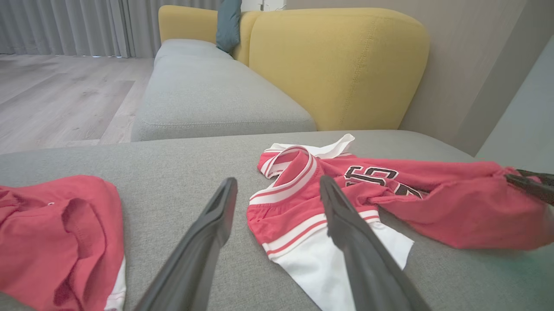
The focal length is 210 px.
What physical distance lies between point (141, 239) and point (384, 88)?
728 mm

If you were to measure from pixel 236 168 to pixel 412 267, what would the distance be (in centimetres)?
25.8

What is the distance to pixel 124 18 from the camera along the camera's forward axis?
2682 mm

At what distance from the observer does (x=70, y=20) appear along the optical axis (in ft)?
8.100

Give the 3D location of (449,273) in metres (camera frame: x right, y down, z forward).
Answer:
(0.194, 0.123, 0.228)

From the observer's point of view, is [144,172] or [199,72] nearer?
[144,172]

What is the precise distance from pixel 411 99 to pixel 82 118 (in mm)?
1706

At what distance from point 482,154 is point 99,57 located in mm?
3906

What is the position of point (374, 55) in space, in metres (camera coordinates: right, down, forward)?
(0.278, -0.312, 0.593)

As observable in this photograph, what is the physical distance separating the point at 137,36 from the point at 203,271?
150.83 inches

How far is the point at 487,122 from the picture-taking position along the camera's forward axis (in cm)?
69.5

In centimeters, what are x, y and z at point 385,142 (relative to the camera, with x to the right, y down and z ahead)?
(26.4, -5.4, 51.0)

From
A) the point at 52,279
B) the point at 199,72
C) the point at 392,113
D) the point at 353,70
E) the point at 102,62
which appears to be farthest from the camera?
the point at 102,62

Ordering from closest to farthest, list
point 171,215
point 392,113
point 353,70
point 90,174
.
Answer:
1. point 171,215
2. point 90,174
3. point 353,70
4. point 392,113

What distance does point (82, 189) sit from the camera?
207 mm

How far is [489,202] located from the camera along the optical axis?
0.724ft

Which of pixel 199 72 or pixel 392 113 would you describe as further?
pixel 199 72

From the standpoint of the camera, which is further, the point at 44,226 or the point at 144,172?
the point at 144,172

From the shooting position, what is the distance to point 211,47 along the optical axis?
6.012ft

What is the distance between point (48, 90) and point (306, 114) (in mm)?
2054

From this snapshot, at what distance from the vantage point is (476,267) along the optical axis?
241 millimetres

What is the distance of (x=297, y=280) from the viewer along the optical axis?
0.195m

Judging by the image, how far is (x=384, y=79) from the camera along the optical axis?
2.099ft
